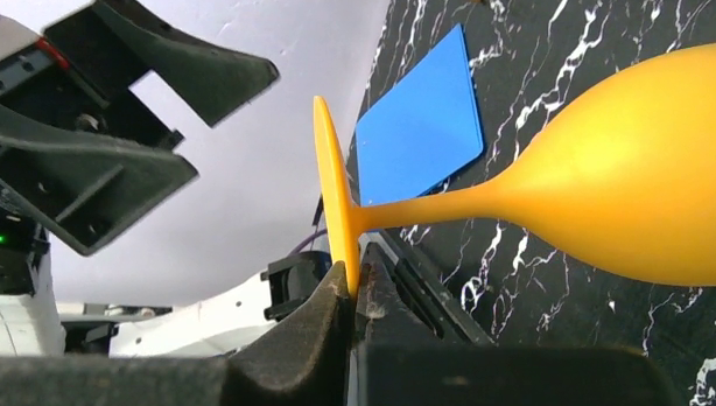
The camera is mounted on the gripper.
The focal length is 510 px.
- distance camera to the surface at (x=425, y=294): 0.539 m.
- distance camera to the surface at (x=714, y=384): 0.266 m.
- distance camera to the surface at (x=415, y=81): 0.598 m.
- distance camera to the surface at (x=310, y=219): 0.862 m.
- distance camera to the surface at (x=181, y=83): 0.325 m.
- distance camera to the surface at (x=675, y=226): 0.133 m.
